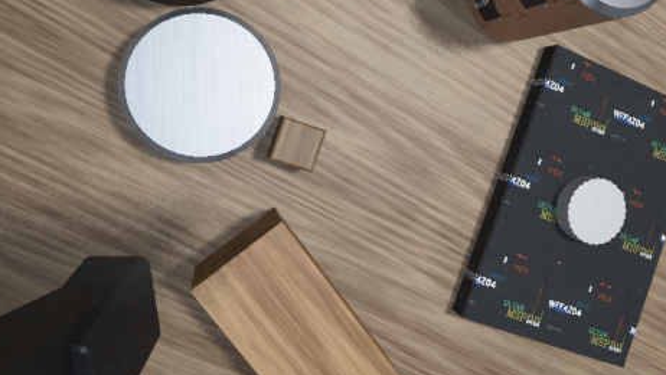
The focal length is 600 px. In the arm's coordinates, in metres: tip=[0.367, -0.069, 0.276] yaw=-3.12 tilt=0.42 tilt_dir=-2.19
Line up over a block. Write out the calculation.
Block: pixel (296, 143)
Spot straight below the gripper: (293, 162)
Error right in the picture ≈ 0.001 m
Error up in the picture ≈ 0.012 m
Picture right, in the arm's axes = (cos(yaw), sin(yaw)) = (cos(-3.12), sin(-3.12)) = (-1.000, -0.022)
Picture up, in the arm's axes = (-sin(yaw), cos(yaw)) = (0.022, -1.000)
Move = error right × picture right + error up × picture up = 0.001 × (-1.000, -0.022) + 0.012 × (0.022, -1.000) = (-0.001, -0.012) m
Target = tip + move = (0.367, -0.069) + (-0.001, -0.012) = (0.366, -0.081) m
Length of the move = √((-0.001)² + (-0.012)²) = 0.012 m
Lined up before moving (within 0.02 m)? 0.012 < 0.02, so yes
